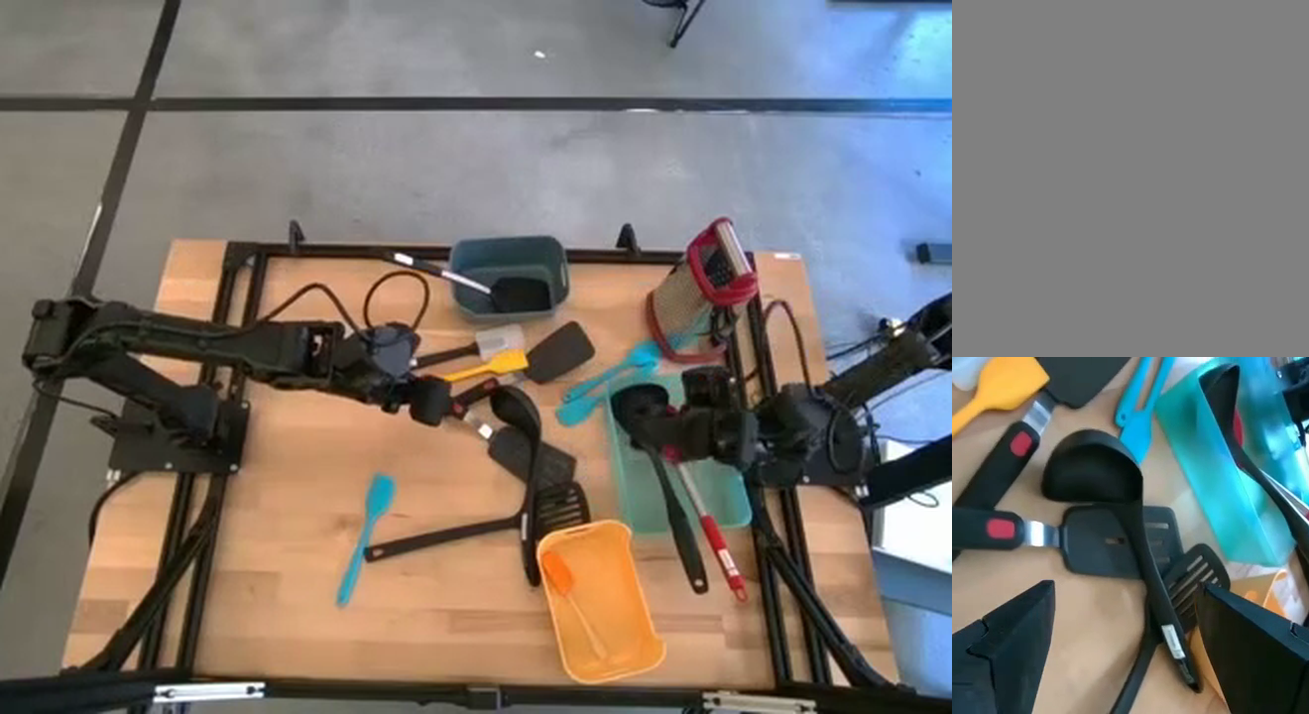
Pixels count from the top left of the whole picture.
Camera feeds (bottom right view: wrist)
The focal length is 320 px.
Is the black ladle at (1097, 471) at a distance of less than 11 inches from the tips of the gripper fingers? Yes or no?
yes
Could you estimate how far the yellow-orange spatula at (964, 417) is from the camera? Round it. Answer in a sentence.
The z-distance from the camera to the yellow-orange spatula at (964, 417) is 9 inches.
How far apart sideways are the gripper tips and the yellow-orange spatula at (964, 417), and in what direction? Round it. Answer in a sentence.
With respect to the gripper tips, the lateral displacement of the yellow-orange spatula at (964, 417) is 4 inches left.
